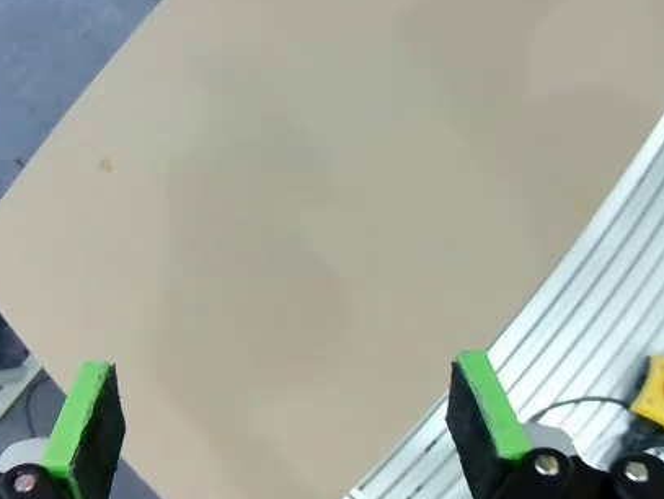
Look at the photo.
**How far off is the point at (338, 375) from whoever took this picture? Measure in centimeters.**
About 65.9 centimeters.

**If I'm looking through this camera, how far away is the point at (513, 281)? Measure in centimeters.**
About 63.9 centimeters.

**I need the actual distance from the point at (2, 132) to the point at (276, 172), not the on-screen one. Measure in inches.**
About 59.5 inches.

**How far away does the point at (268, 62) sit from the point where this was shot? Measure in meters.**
About 0.697 meters.

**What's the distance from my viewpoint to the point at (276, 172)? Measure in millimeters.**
About 686 millimeters.

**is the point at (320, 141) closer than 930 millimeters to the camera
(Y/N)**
Y.

